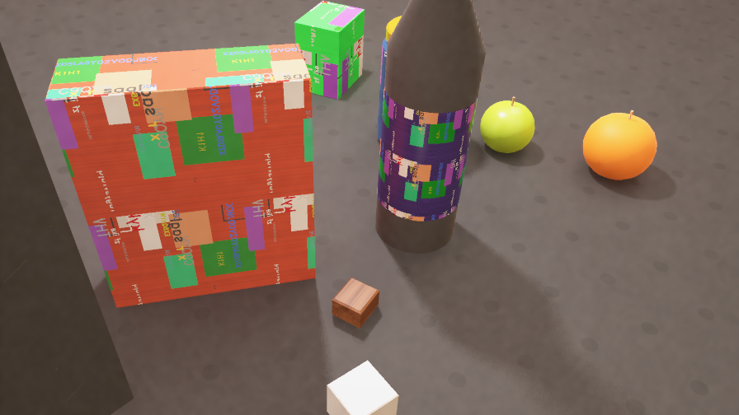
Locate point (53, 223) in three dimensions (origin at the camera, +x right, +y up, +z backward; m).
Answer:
(-0.130, -0.007, -0.246)

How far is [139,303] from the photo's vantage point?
490 millimetres

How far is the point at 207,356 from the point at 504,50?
2.123 ft

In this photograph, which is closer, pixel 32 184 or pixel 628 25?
pixel 32 184

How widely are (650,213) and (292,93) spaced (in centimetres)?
40.8

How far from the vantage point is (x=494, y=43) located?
912 millimetres

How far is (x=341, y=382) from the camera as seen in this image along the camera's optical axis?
1.325 feet

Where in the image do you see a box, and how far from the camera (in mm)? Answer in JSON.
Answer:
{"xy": [331, 47], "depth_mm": 717}

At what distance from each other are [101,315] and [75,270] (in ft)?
0.113

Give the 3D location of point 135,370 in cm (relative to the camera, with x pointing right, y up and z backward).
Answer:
(-17.4, -12.1, -44.4)

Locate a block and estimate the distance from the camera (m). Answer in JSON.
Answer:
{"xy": [355, 302], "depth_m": 0.477}

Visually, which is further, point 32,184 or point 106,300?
point 106,300

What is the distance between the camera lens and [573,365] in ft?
1.524

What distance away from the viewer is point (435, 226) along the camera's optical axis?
1.755 feet

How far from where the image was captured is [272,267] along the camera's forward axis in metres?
0.500

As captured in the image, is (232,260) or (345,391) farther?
(232,260)

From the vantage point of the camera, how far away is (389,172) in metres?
0.510

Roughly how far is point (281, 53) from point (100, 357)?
234 millimetres

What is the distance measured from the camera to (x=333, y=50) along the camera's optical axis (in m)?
0.719
